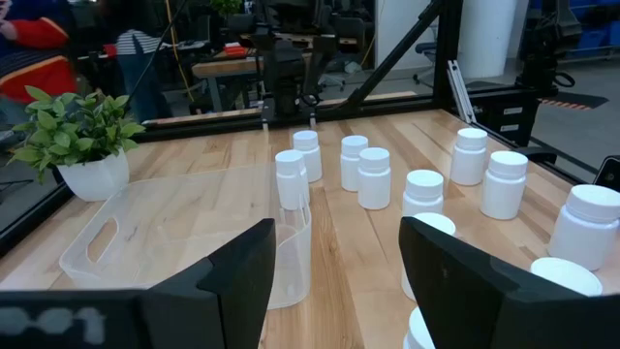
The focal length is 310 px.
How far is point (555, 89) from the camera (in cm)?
74.4
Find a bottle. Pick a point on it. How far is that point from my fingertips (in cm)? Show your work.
Where the fingertips would meet: pixel (341, 232), depth ~ 11.0 cm
Bottle: pixel (505, 177), depth ~ 33.3 cm
Ahead = object depth - fingertip depth = 33.3 - 11.0 = 22.3 cm
Right of the fingertips ~ 19.6 cm
Down from the fingertips ~ -1.8 cm
Straight-line distance = sqrt(ahead**2 + right**2 + down**2) = sqrt(22.3**2 + 19.6**2 + (-1.8)**2) = 29.7 cm
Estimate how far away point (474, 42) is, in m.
4.01
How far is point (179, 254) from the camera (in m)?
0.35
